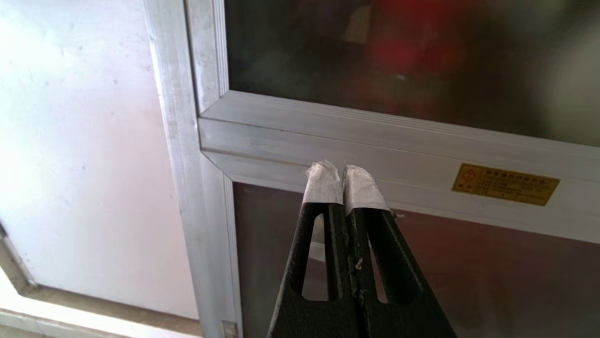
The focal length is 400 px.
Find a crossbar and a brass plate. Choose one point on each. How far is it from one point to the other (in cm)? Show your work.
Crossbar: pixel (435, 155), depth ~ 40.9 cm
Brass plate: pixel (505, 184), depth ~ 41.4 cm
Gap in the image plane ~ 8.0 cm
Depth gap = 41.4 - 40.9 = 0.5 cm
Total distance = sqrt(gap in the image plane**2 + depth gap**2) = sqrt(8.0**2 + 0.5**2) = 8.0 cm
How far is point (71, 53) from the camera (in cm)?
64.0
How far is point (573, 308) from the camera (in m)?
0.52
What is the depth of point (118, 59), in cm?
62.5
